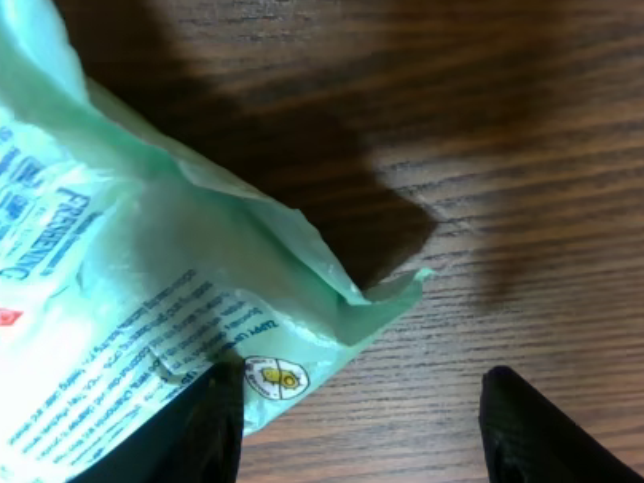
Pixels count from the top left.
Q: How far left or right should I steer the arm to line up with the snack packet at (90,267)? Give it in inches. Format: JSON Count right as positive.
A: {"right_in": -1.7}
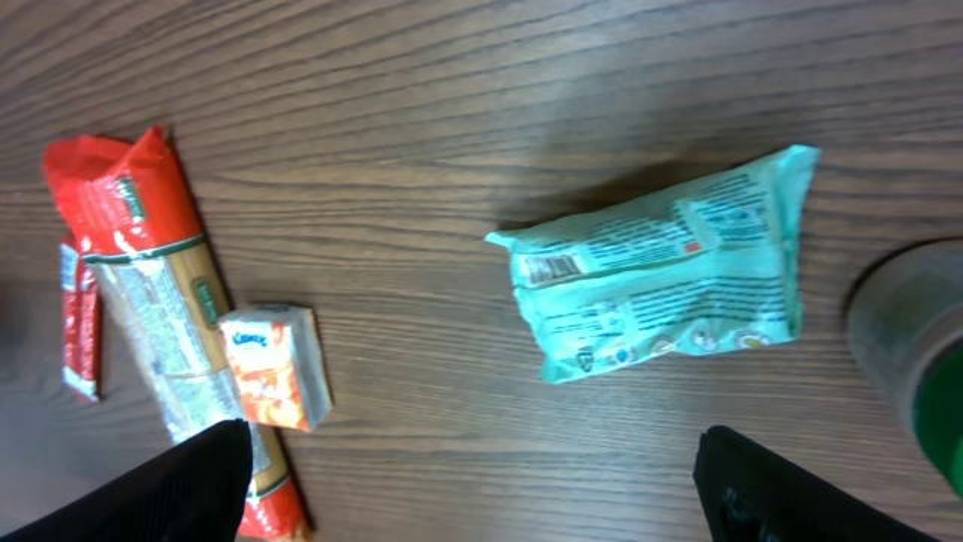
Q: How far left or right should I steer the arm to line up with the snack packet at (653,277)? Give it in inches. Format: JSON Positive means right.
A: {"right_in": 2.8}
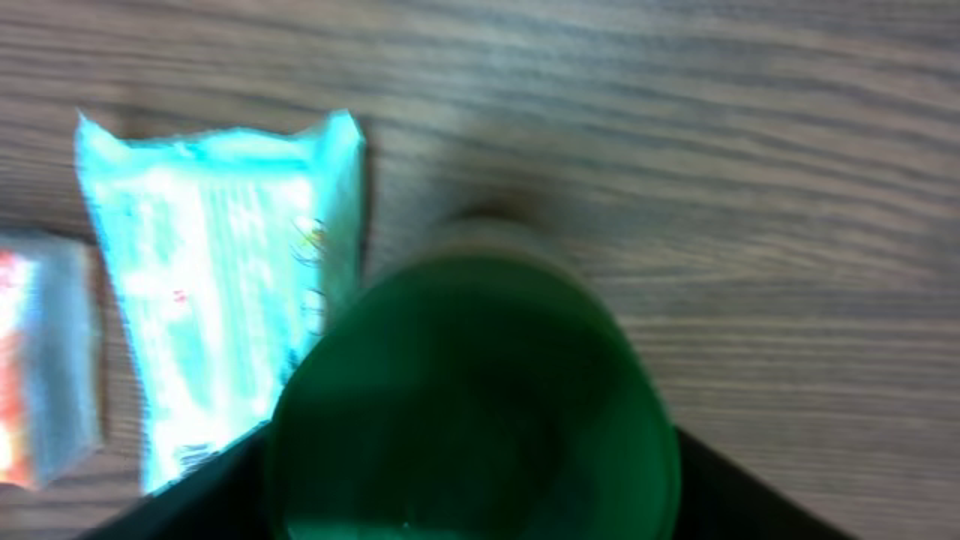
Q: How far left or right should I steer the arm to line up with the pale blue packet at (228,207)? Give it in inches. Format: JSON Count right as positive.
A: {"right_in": -2.6}
